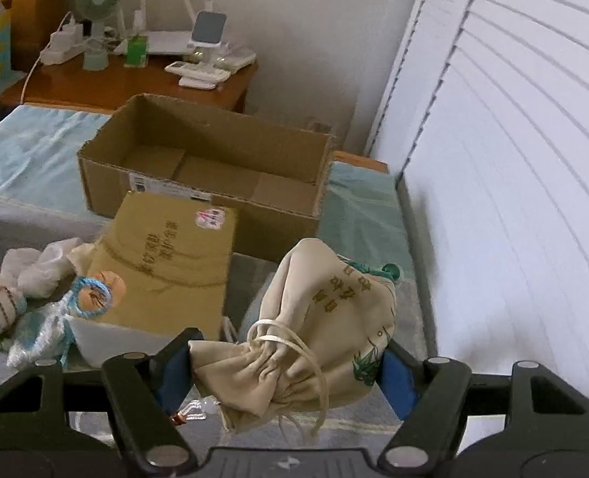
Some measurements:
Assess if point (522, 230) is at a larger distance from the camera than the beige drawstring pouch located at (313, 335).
Yes.
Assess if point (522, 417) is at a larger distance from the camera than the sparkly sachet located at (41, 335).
No.
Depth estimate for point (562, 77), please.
Around 22.2 centimetres.
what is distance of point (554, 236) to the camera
Around 21.6 centimetres.
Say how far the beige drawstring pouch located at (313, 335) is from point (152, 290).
Around 15.8 centimetres.
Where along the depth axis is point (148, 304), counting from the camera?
Around 23.6 centimetres.
